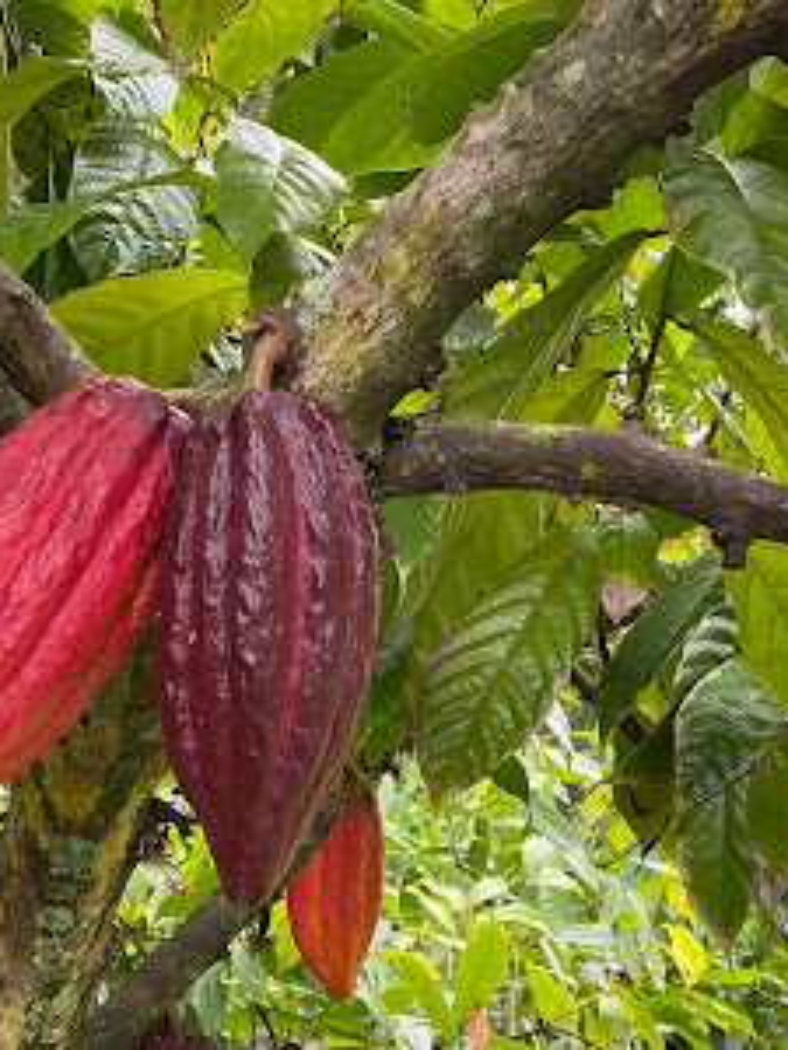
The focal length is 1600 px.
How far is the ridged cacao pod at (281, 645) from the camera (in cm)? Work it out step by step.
Edge pixels: (291, 390), (239, 905)
Actual size ~ 19.6 cm
Size in the image = sqrt((291 - 239)**2 + (905 - 390)**2) = 518 px
Depth = focal length * actual size / size in the image = 1600 * 19.6 / 518 = 60.5 cm
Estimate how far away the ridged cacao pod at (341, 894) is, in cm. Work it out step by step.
Edge pixels: (360, 793), (345, 998)
Actual size ~ 17.7 cm
Size in the image = sqrt((360 - 345)**2 + (998 - 793)**2) = 206 px
Depth = focal length * actual size / size in the image = 1600 * 17.7 / 206 = 137.5 cm
